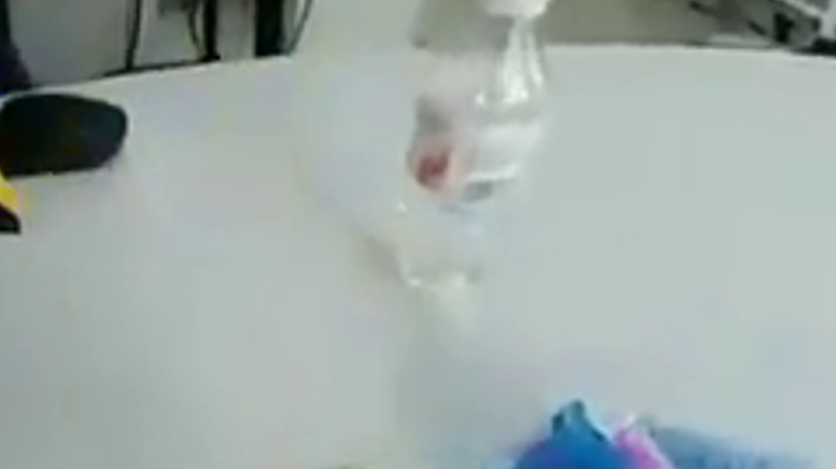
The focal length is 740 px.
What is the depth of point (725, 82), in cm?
71.3
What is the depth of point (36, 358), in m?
0.309
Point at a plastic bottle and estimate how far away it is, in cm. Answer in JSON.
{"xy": [480, 103], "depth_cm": 31.4}
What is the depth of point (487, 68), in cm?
30.8
